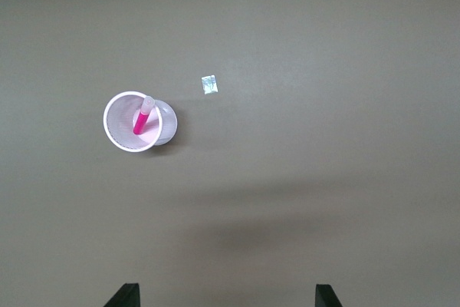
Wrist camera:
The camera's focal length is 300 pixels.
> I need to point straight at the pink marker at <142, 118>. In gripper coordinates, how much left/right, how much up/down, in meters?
0.156 meters left, then 0.128 meters up
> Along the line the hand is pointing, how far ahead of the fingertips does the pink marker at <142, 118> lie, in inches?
roughly 12.5 inches
